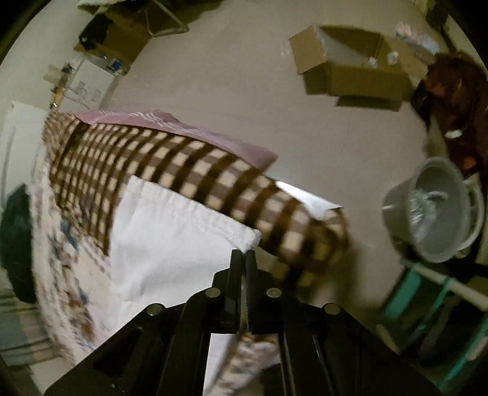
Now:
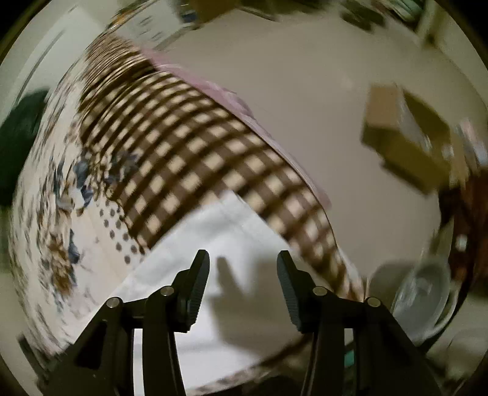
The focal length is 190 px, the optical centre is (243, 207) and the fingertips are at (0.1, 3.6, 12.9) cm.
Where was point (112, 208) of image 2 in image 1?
[90, 242]
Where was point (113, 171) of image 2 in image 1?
[83, 214]
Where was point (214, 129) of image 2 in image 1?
[144, 148]
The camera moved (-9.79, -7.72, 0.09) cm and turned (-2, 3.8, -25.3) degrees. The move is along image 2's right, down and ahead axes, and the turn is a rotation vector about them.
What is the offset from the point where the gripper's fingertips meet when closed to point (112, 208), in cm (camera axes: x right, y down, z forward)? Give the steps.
In image 1: (90, 242)
Lens distortion: too large to triangulate
Depth: about 24.0 cm
Right of the camera: about -20.1 cm
Down from the camera: about 0.2 cm
From the fingertips = (right, down, depth) - fingertips = (-20.1, 0.2, 24.0) - (0.1, 3.6, 12.9) = (-20.2, -3.4, 11.1) cm
Would the fingertips close on that exact spot? no
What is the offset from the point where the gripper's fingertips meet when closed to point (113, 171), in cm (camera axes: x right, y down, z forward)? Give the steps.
In image 1: (83, 214)
Lens distortion: too large to triangulate
Depth: about 25.0 cm
Right of the camera: about -21.0 cm
Down from the camera: about -5.9 cm
From the fingertips = (right, down, depth) - fingertips = (-21.0, -5.9, 25.0) - (0.1, 3.6, 12.9) = (-21.1, -9.5, 12.1) cm
Would the fingertips close on that exact spot? no
